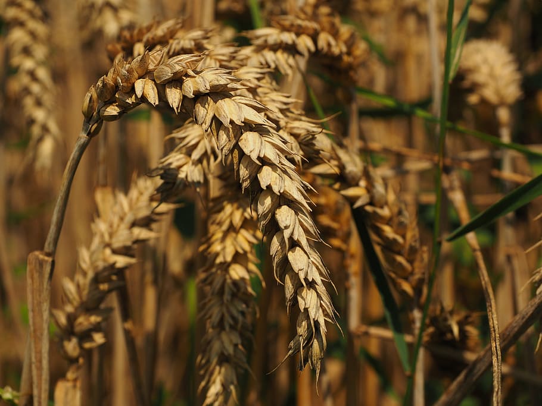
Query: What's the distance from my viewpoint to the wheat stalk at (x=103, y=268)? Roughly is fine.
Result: Measured from the camera, the wheat stalk at (x=103, y=268) is 23 cm away.
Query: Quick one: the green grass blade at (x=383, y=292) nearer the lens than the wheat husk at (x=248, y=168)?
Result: no
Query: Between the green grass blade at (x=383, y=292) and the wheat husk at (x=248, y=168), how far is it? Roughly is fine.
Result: The segment joining the wheat husk at (x=248, y=168) and the green grass blade at (x=383, y=292) has a length of 8 cm.
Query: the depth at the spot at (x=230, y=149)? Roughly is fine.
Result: From where the picture was taken, the spot at (x=230, y=149) is about 18 cm away.
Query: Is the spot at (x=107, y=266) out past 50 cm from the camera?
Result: no
